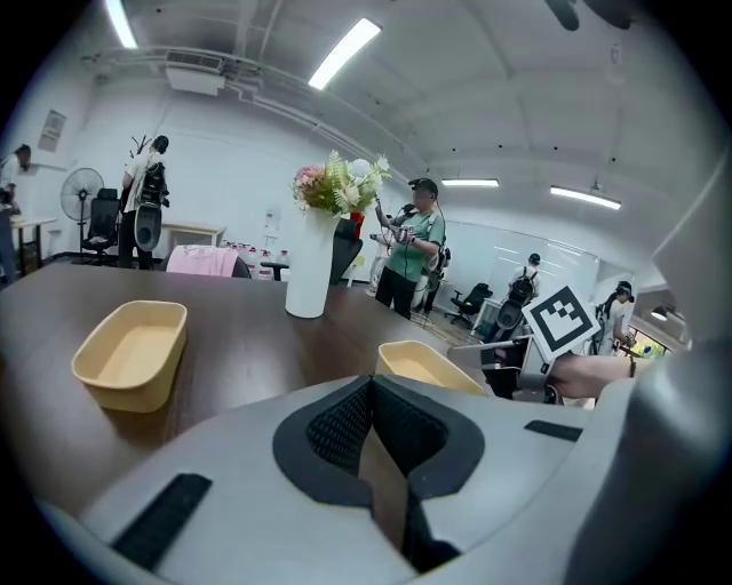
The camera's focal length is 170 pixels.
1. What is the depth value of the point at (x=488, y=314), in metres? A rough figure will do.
That's 2.94 m.
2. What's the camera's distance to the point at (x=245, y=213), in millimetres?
2295 mm from the camera.
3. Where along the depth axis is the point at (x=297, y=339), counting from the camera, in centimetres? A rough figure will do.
Around 29 cm.
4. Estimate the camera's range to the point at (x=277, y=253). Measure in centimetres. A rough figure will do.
I'd say 278 cm.
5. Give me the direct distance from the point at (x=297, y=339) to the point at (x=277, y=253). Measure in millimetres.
Straight line: 2972 mm.
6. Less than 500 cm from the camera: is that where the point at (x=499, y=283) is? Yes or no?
Yes
